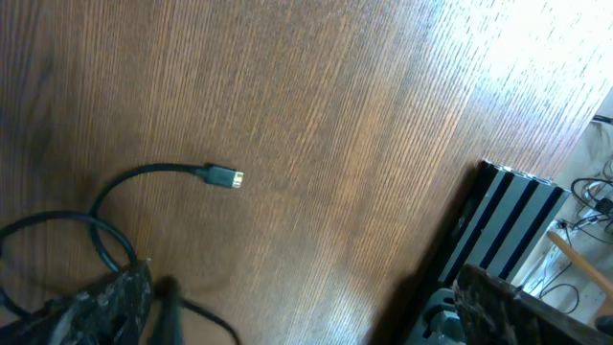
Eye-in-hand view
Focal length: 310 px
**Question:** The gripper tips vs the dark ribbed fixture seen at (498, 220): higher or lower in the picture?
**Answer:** lower

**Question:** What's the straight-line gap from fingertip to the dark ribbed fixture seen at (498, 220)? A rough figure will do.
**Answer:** 21 cm

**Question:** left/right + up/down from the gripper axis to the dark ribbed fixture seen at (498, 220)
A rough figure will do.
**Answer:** 15 cm right, 6 cm down

